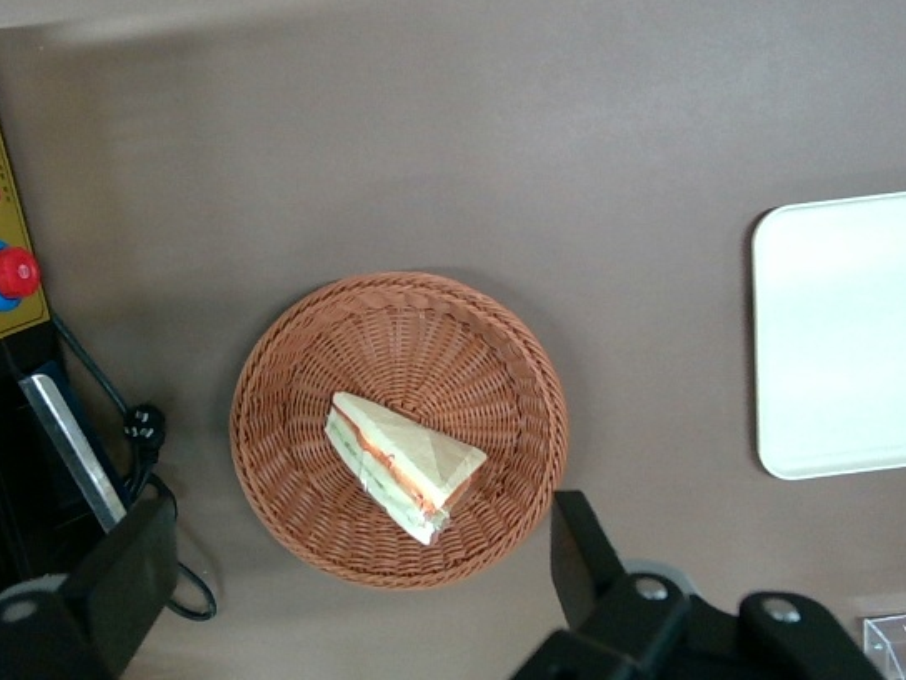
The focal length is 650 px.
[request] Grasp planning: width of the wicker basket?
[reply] around 29.4 cm
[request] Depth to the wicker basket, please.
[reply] around 59.6 cm
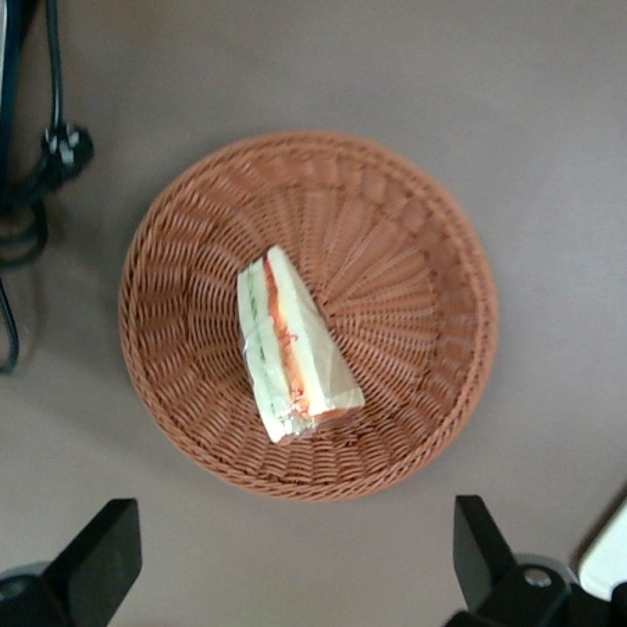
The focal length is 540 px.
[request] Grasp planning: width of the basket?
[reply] around 29.6 cm
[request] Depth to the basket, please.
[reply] around 45.1 cm
